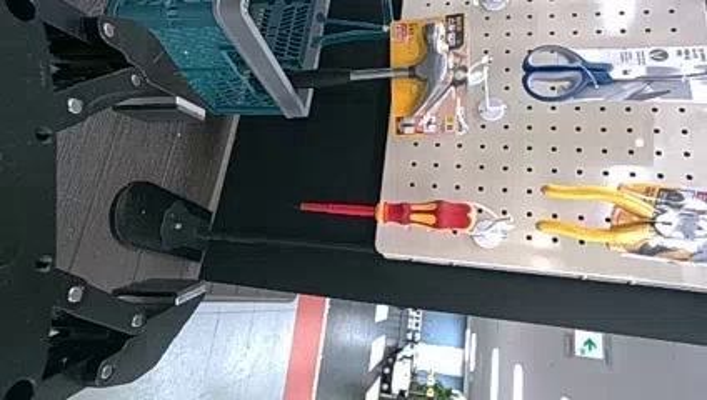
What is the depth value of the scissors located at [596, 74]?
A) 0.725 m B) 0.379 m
B
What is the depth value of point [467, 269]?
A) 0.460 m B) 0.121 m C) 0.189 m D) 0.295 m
A
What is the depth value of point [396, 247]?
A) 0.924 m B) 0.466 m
B
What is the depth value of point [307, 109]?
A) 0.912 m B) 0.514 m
B
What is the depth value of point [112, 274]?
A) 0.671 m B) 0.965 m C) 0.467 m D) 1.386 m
C
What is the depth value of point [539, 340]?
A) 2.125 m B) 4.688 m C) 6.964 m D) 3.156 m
A
